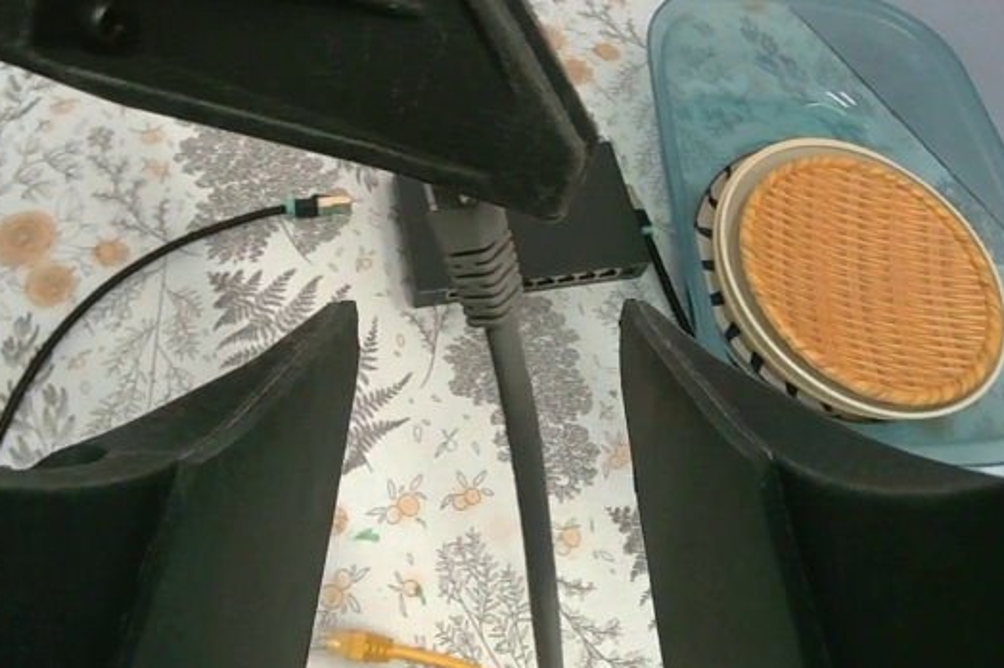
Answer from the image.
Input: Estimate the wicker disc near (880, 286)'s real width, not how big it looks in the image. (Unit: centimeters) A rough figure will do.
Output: It's about 18 cm across.
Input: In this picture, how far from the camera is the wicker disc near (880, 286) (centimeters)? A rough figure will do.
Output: Around 49 cm.
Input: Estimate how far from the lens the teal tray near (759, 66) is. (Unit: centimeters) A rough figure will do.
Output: 64 cm.
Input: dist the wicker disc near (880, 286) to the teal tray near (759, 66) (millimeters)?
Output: Around 231 mm.
